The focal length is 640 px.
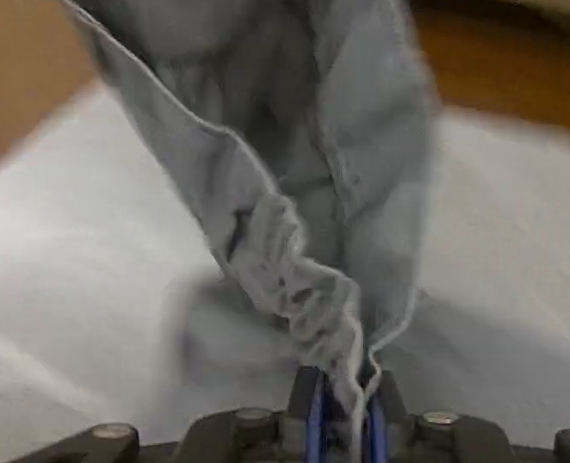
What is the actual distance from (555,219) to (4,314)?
328 millimetres

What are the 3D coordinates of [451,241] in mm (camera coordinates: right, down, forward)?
(92, 5, 348)

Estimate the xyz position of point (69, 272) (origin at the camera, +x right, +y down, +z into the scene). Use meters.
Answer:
(-0.131, 0.024, 0.375)

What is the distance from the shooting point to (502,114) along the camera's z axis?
1265mm

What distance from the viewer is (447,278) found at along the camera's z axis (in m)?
0.328

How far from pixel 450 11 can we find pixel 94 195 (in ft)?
4.796

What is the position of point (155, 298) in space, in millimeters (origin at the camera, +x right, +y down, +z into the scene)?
(-71, 36, 347)

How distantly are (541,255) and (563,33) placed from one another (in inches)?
54.84

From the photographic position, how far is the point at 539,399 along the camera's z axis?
0.265 metres

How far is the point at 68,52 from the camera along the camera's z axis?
1845 mm

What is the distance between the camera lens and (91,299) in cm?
35.5

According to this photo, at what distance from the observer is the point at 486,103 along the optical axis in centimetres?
130.1

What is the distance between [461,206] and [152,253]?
183 millimetres

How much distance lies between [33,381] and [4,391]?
0.018 m

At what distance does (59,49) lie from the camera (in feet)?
6.171

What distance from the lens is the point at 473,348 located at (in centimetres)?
29.3

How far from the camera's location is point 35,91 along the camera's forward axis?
1.696 metres

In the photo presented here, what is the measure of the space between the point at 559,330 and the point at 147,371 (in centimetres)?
20.4
